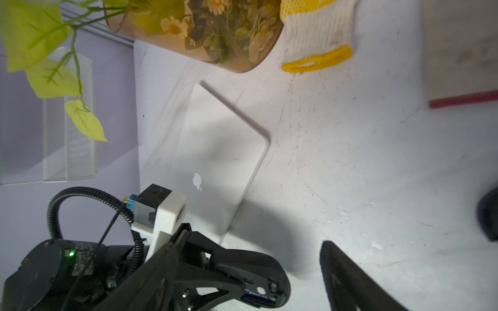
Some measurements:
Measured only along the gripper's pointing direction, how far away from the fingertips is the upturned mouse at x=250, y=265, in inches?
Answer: 2.2 inches.
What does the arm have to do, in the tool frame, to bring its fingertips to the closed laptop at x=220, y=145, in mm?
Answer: Left 46 millimeters, down 38 millimeters, forward 213 millimeters.
